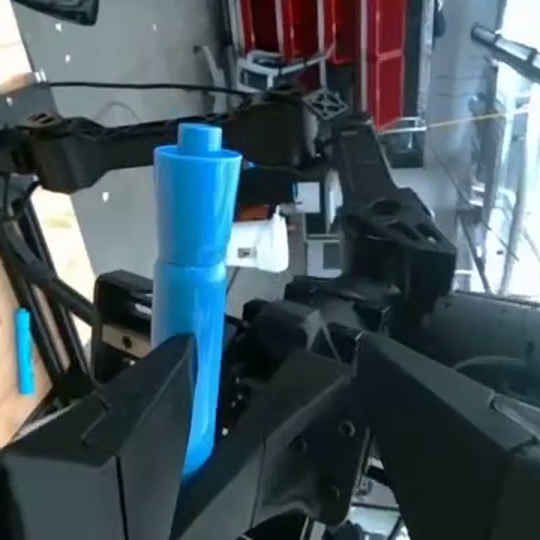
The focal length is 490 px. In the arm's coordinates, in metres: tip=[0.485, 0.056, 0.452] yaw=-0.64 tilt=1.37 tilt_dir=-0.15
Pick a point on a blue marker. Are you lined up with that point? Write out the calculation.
Blue marker: at (197, 255)
Going straight down, the gripper lands at: (211, 358)
Gap right in the image ≈ -0.012 m
Gap up in the image ≈ 0.022 m
Image right, in the arm's axes = (cos(yaw), sin(yaw)) = (cos(-0.64), sin(-0.64)) = (0.802, -0.597)
Image up, in the arm's axes = (-sin(yaw), cos(yaw)) = (0.597, 0.802)
Move = gap right · image right + gap up · image up = -0.012 · (0.802, -0.597) + 0.022 · (0.597, 0.802) = (0.004, 0.025) m
New position = tip + move = (0.485, 0.056) + (0.004, 0.025) = (0.489, 0.081) m
Distance to move = √(0.004² + 0.025²) = 0.025 m
Lined up (within 0.02 m)? 0.025 ≥ 0.02, so no
